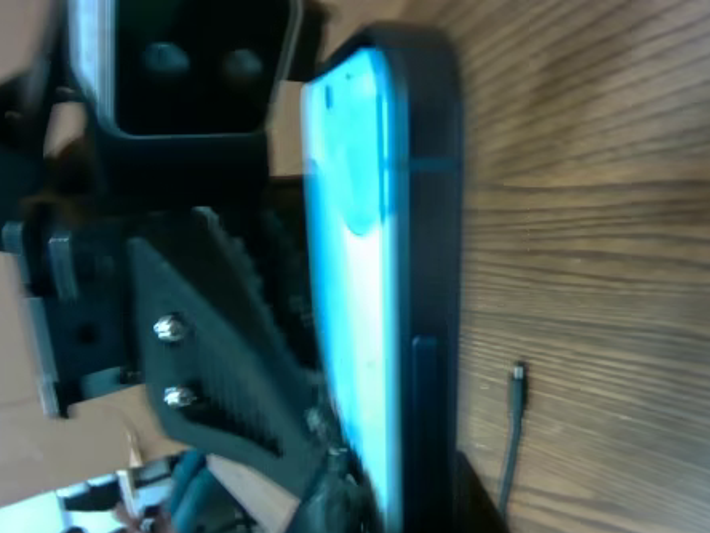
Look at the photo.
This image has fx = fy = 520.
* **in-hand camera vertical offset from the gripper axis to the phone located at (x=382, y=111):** 2.6 in up
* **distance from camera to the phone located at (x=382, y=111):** 2.2 in
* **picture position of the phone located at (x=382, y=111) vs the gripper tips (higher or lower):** higher
